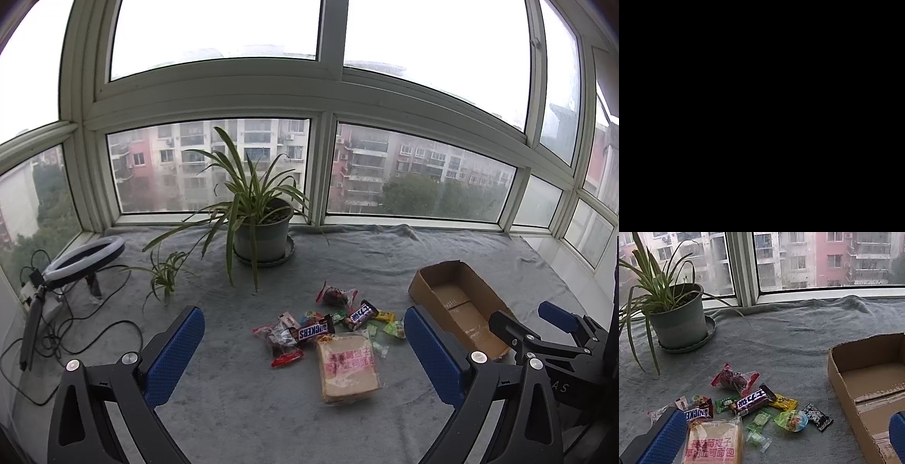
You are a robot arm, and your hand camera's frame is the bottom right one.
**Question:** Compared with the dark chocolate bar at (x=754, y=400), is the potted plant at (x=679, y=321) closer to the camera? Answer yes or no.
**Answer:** no

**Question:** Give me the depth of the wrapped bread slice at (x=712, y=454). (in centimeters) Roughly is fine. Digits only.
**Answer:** 31

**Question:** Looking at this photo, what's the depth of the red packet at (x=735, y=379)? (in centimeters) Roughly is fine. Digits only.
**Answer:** 43

